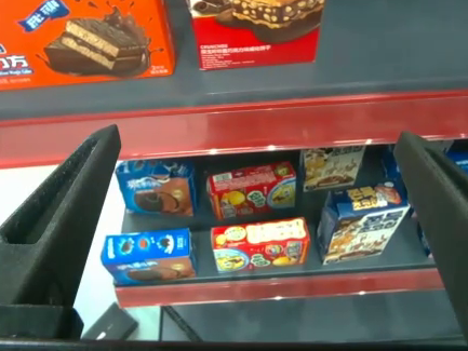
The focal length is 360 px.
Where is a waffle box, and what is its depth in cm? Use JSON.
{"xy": [256, 0], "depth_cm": 23.3}
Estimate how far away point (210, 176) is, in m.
0.58
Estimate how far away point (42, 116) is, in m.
0.26
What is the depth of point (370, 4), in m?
0.33
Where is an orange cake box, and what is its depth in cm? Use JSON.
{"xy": [30, 25], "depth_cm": 23.2}
